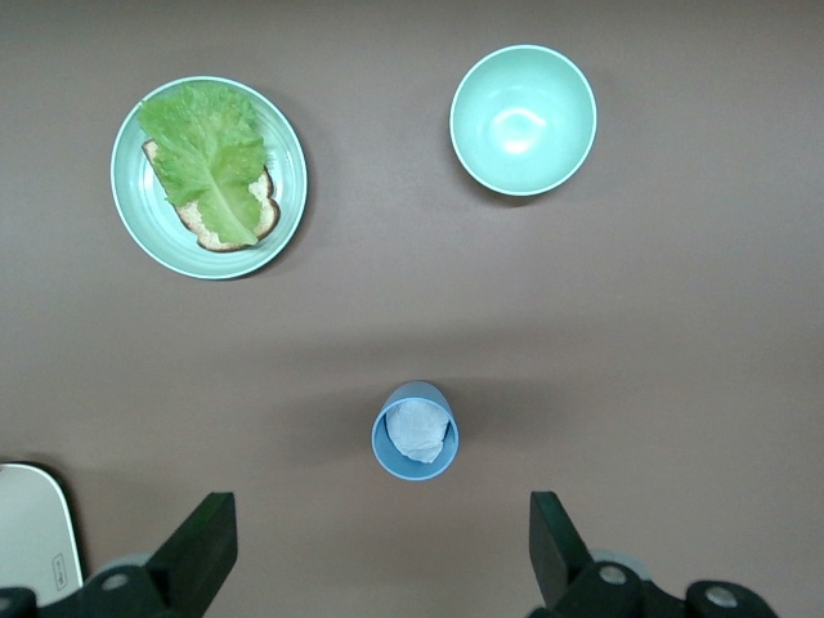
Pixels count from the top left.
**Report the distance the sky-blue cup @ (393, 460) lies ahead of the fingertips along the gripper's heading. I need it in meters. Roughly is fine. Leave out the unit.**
0.30

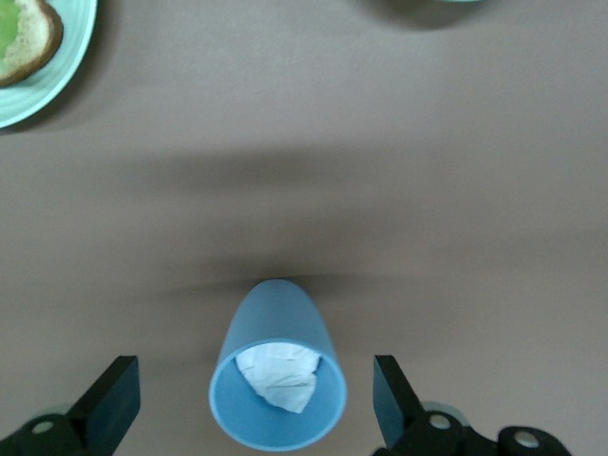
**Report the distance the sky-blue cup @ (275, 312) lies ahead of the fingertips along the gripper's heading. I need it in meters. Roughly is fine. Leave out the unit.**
0.09

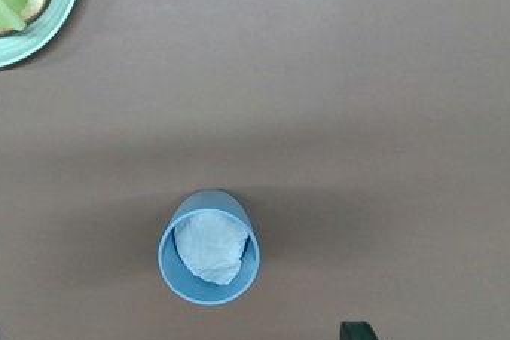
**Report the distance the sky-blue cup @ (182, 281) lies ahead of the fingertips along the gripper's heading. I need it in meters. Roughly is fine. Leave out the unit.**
0.30

